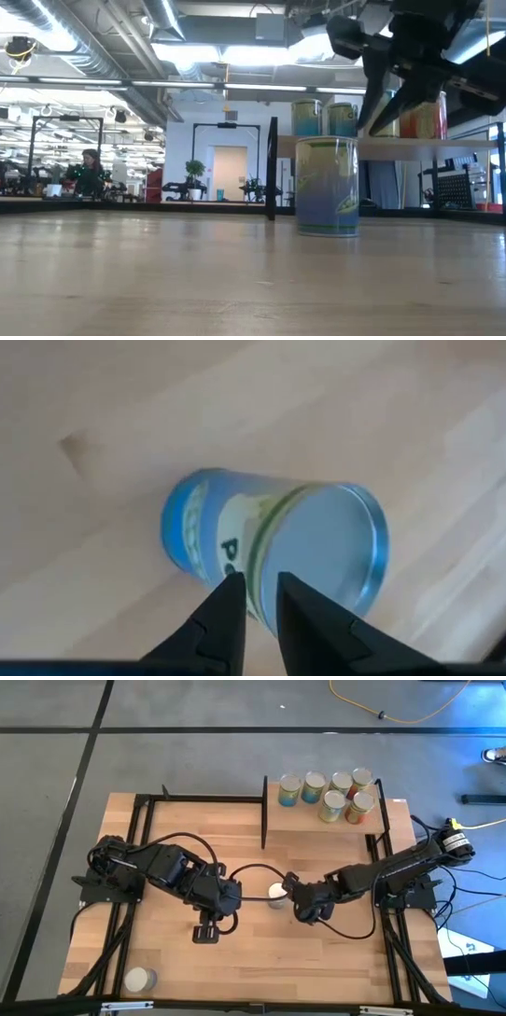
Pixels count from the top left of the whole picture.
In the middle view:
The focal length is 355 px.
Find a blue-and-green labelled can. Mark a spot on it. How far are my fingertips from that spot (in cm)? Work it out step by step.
Where the fingertips would meet: at (254, 594), depth ≈ 10.9 cm
Blue-and-green labelled can: at (275, 540), depth ≈ 12.7 cm
Forward = object depth - fingertip depth = 12.7 - 10.9 = 1.8 cm
Right of the fingertips ≈ 0.9 cm
Down from the fingertips ≈ -1.6 cm
Straight-line distance = sqrt(forward^2 + right^2 + down^2) = sqrt(1.8^2 + 0.9^2 + (-1.6)^2) = 2.6 cm
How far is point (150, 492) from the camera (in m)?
0.195
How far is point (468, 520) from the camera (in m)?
0.388
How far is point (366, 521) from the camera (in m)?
0.147
